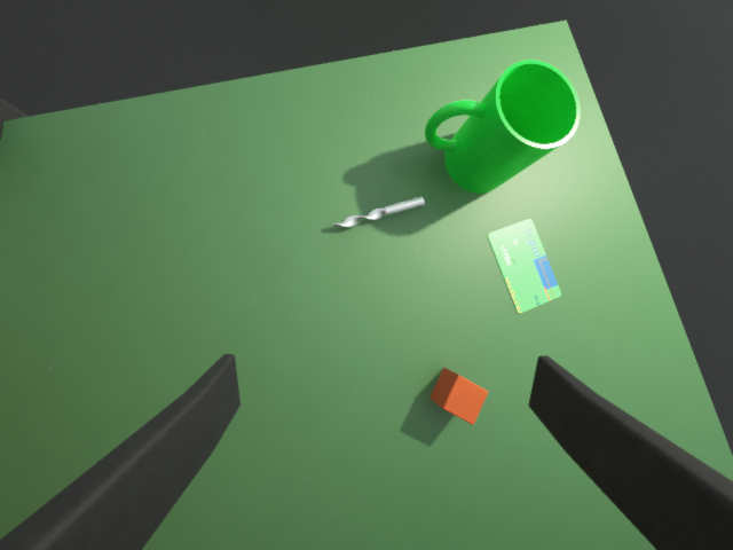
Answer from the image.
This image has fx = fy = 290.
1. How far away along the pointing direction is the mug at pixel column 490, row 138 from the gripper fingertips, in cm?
15.3 centimeters.
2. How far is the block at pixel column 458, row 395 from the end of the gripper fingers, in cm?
16.5 centimeters.
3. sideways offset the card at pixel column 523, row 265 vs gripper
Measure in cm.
Right 15.7 centimeters.
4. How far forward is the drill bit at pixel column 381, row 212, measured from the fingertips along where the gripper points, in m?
0.186 meters.
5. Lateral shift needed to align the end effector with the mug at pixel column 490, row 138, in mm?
Right 92 millimeters.
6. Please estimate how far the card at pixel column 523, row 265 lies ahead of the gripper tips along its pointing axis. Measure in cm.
19.5 centimeters.
